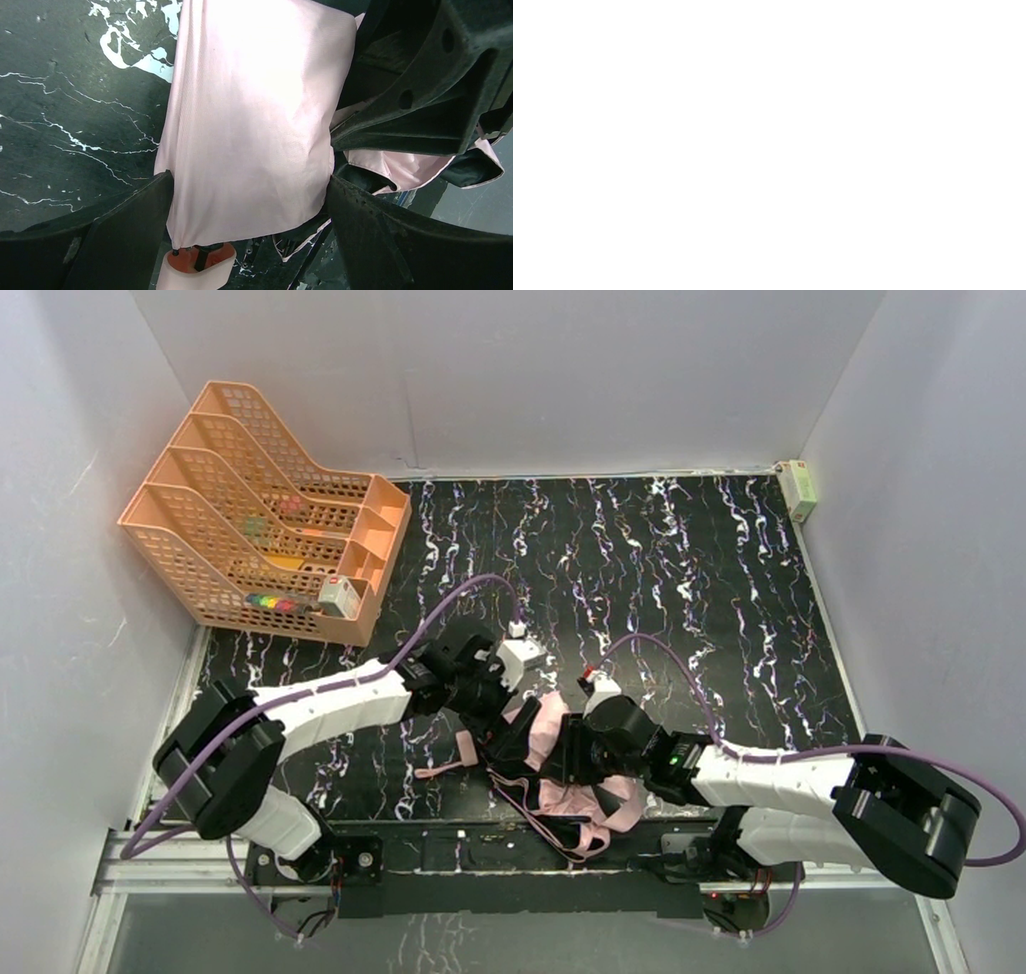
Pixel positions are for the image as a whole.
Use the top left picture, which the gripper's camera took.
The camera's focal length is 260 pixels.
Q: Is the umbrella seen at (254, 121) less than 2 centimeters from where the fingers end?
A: No
